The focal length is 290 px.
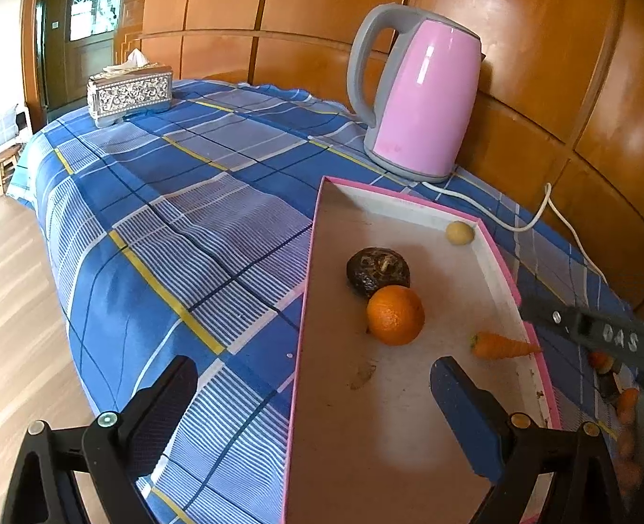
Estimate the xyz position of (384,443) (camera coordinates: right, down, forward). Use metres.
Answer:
(0.036, 0.101, 0.138)

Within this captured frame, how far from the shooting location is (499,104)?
1.313 feet

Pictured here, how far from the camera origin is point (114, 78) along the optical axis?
0.34 metres

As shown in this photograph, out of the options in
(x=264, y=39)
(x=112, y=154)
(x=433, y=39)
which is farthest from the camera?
(x=264, y=39)

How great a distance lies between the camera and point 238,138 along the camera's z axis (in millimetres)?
388

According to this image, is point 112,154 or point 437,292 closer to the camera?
point 437,292

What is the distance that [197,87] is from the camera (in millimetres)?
604

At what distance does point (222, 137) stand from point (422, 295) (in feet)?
1.15

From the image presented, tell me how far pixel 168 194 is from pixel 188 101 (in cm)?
39.9

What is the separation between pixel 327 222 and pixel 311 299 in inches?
3.55

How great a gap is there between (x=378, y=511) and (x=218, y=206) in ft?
0.89

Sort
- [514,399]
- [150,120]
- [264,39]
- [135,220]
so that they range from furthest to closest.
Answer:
1. [264,39]
2. [150,120]
3. [135,220]
4. [514,399]

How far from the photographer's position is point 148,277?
18.6cm

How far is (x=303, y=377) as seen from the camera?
159mm

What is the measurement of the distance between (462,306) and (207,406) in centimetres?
21.0

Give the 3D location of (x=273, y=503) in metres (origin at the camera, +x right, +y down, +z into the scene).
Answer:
(-0.026, 0.136, 0.120)

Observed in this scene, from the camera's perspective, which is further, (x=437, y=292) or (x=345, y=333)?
(x=437, y=292)

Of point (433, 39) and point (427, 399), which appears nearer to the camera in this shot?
point (427, 399)

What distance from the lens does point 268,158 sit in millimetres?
354

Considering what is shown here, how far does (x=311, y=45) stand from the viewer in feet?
1.76

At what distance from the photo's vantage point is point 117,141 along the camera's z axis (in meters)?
0.34

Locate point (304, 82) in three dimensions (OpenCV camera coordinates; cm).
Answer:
(-3.8, -43.2, 60.4)

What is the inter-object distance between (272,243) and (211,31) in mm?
841
